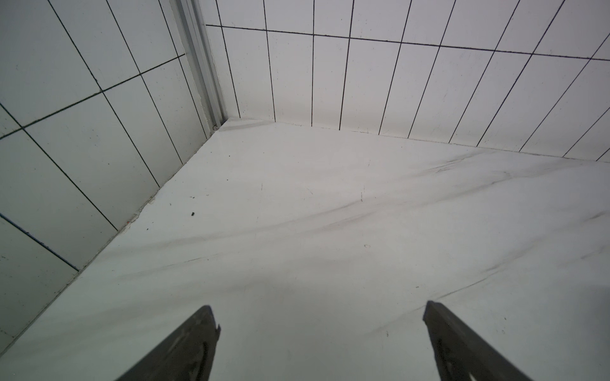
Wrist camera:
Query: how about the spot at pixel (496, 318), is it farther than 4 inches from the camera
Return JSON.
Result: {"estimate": true}
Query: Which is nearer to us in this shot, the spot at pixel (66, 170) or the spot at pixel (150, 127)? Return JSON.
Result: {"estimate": "spot at pixel (66, 170)"}
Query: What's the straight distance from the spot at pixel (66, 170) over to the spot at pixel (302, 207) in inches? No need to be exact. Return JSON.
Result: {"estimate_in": 10}
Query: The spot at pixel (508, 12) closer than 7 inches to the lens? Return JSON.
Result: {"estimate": false}
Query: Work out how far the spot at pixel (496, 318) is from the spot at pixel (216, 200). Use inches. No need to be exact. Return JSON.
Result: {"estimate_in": 12}
